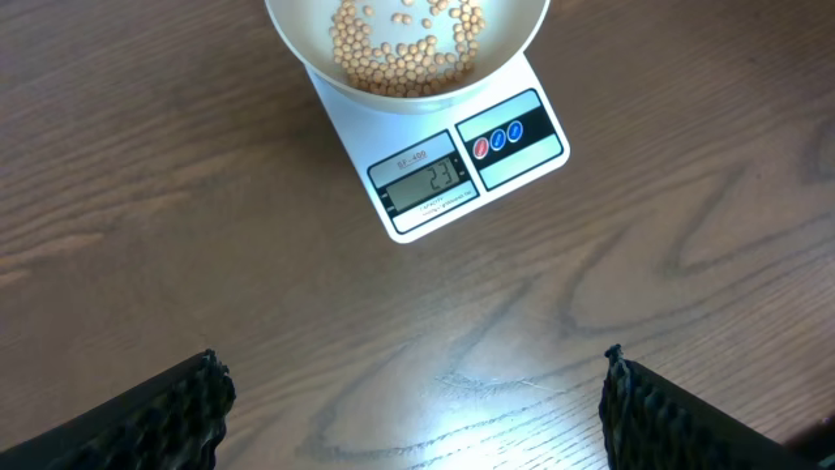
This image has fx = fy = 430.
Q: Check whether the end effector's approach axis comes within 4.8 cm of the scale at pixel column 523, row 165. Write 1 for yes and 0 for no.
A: 0
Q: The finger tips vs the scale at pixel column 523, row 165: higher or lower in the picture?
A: lower
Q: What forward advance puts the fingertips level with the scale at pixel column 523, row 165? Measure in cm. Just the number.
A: 23.7
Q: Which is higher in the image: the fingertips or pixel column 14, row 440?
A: the fingertips
